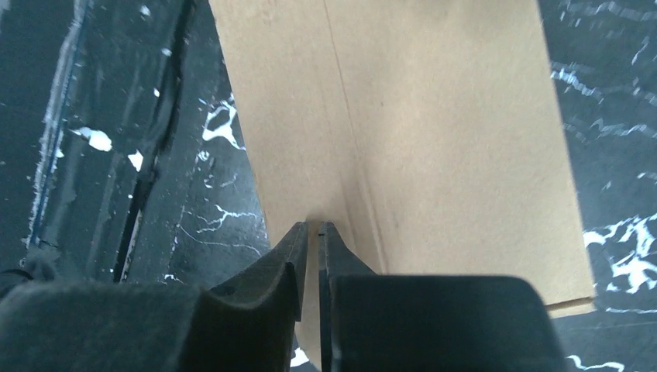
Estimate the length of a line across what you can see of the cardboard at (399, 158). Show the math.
Physical size: about 14.2 cm
Endpoints: (249, 158), (569, 158)
Size in the image = 569 - 249 = 320 px
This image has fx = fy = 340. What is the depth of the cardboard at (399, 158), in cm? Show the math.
Distance from the camera = focal length * physical size / size in the image = 340 * 14.2 / 320 = 15.1 cm
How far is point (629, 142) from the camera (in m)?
0.190
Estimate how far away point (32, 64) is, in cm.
22.2
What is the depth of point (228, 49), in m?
0.151
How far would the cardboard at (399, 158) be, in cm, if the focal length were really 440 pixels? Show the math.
Distance from the camera = focal length * physical size / size in the image = 440 * 14.2 / 320 = 19.5 cm
